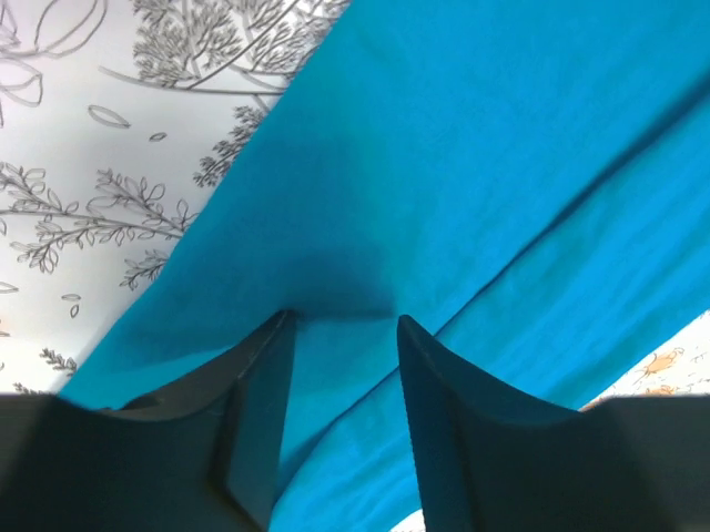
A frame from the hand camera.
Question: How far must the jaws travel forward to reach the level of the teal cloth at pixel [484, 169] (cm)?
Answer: ~2.5 cm

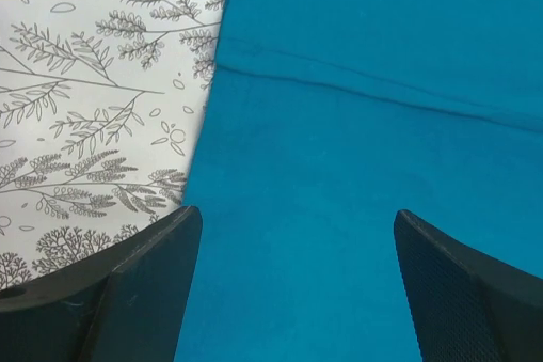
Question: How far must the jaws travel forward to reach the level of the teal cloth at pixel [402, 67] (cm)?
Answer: ~15.1 cm

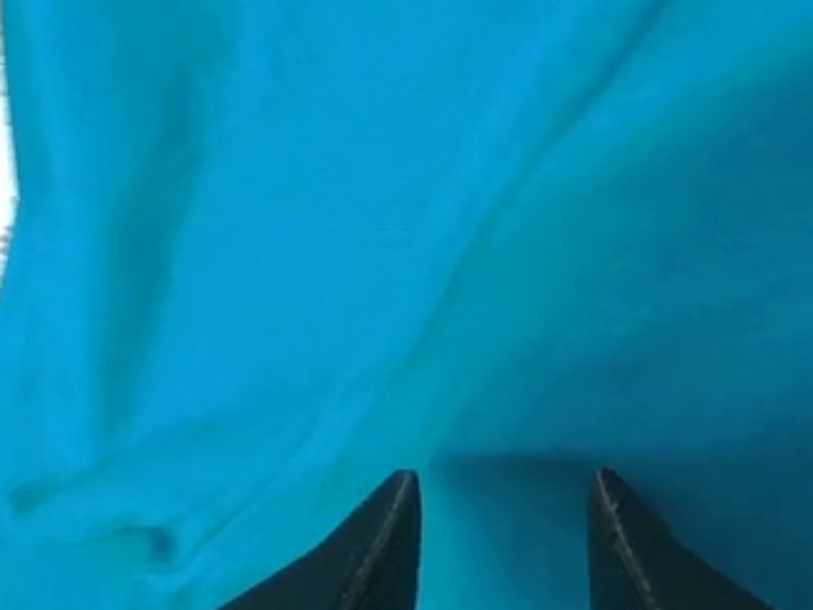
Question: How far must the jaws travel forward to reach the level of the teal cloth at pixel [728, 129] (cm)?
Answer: ~3.1 cm

